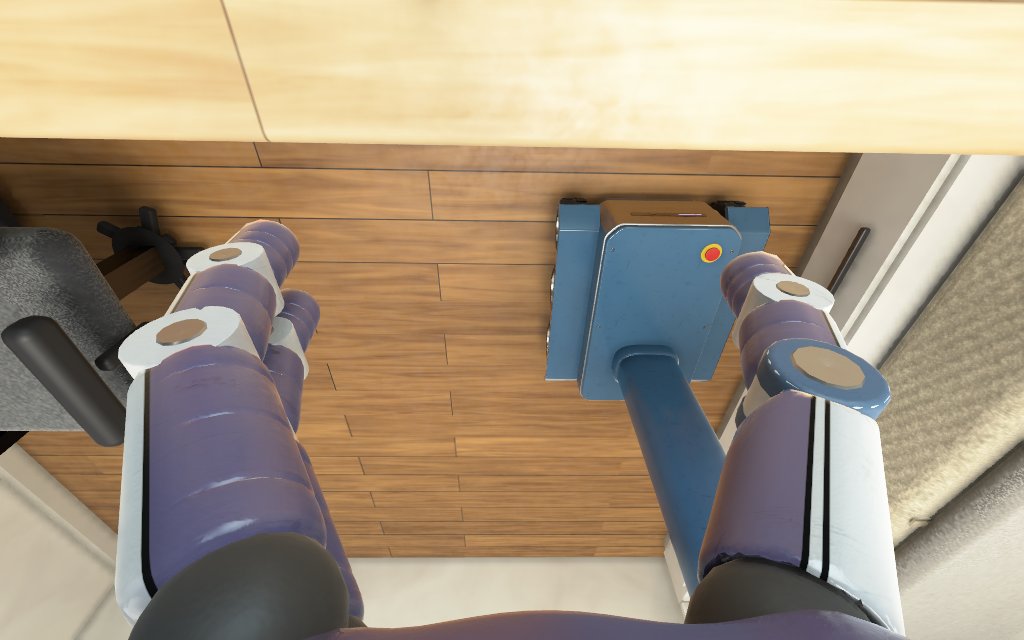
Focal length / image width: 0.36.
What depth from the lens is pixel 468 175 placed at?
3.571 feet

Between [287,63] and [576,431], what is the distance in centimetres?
162.2

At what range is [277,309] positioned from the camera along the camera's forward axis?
10.3cm

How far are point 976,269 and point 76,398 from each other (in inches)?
69.22

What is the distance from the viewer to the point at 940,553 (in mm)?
970

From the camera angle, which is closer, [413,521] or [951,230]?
[951,230]

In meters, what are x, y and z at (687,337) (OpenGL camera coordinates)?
(0.473, -0.047, -1.078)

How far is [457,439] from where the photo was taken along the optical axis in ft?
5.71

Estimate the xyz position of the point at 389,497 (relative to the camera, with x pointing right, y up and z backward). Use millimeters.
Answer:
(-611, -886, -1996)

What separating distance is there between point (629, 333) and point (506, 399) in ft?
2.25

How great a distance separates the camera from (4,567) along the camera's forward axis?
173.6cm

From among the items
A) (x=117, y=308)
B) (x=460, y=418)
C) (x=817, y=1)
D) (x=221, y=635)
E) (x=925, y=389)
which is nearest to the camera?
(x=221, y=635)

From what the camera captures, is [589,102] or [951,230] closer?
[589,102]

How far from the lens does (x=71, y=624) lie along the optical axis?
200.9 cm

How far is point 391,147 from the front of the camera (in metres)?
1.04

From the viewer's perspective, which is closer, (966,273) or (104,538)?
(966,273)

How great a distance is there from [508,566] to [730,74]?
2606 millimetres

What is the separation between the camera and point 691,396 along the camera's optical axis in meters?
0.95

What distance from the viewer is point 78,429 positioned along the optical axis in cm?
91.4

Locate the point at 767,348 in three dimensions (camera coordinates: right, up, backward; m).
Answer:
(0.053, -0.006, -0.083)

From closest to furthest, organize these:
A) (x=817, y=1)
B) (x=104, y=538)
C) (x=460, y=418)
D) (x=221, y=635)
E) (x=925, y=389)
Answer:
1. (x=221, y=635)
2. (x=817, y=1)
3. (x=925, y=389)
4. (x=460, y=418)
5. (x=104, y=538)

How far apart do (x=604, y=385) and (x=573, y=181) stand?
0.59 metres

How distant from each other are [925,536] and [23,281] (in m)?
1.99
